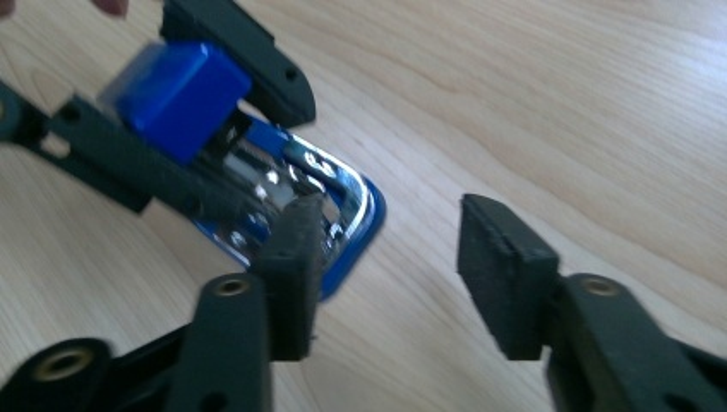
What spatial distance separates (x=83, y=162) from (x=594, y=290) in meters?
0.098

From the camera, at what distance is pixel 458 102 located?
0.170 meters

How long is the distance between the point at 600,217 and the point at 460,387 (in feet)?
0.274

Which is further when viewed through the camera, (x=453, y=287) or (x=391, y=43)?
(x=391, y=43)

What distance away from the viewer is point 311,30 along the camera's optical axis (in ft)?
0.653

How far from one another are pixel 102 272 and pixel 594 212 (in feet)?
0.682

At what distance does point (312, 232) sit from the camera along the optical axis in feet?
0.257

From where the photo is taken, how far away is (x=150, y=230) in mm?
168

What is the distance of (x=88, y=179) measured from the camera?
7.5 centimetres

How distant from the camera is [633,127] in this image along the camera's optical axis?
154 mm

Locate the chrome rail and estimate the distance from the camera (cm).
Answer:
[331, 182], 15.0 cm

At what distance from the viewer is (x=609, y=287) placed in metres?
0.064

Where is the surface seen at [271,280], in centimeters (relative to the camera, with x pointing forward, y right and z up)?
(6.5, -1.6, -1.3)

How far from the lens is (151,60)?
83 mm

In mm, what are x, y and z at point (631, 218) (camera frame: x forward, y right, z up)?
(141, 102, -5)

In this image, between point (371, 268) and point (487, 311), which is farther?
point (371, 268)

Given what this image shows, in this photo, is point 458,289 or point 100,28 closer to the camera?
point 458,289

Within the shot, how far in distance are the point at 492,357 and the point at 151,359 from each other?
109mm
